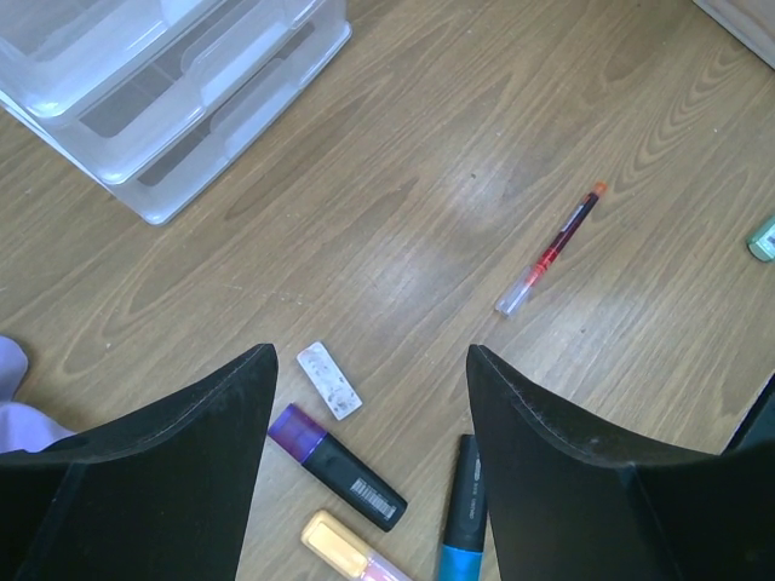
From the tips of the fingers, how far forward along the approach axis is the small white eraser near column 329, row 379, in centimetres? about 8.5 centimetres
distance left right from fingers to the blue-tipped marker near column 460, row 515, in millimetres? right by 53 millimetres
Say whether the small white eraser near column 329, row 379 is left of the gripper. yes
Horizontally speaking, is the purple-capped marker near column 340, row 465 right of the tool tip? no
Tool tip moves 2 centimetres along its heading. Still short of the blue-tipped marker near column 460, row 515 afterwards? no
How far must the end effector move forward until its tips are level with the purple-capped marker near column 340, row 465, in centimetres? about 3.4 centimetres
